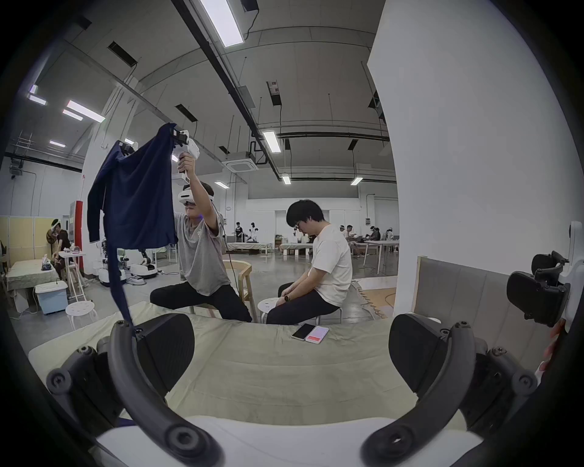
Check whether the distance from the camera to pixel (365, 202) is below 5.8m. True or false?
False
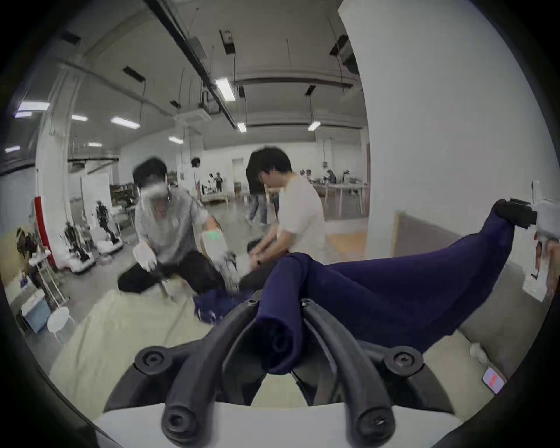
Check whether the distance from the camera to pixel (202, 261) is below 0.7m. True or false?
False
